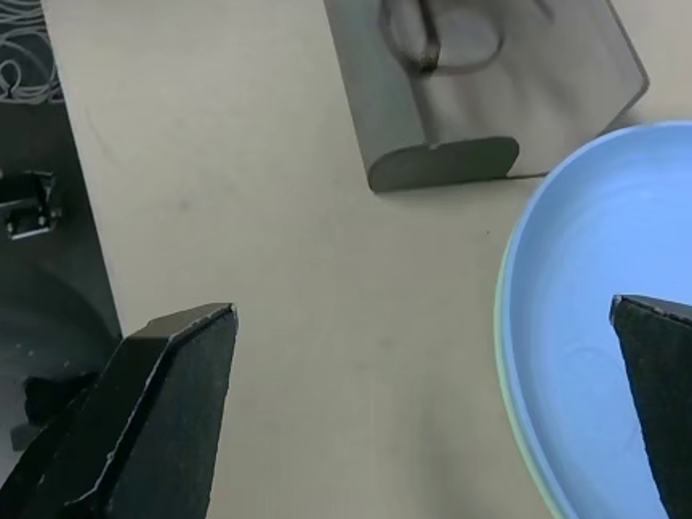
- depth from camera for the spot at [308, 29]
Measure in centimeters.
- ~26.3 cm
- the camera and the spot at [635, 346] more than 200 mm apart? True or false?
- false
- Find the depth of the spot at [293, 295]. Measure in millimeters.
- ~215 mm
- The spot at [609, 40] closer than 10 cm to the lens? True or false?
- false
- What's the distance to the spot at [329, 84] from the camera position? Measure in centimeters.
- ~25.3 cm
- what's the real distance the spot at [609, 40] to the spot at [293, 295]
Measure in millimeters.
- ~167 mm
